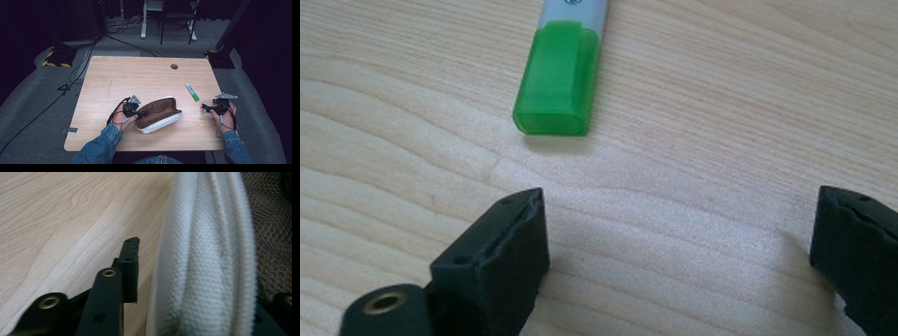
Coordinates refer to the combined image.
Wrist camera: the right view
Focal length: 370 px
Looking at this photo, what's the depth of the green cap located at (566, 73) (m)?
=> 0.122 metres.
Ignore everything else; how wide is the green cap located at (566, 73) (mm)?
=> 23 millimetres.
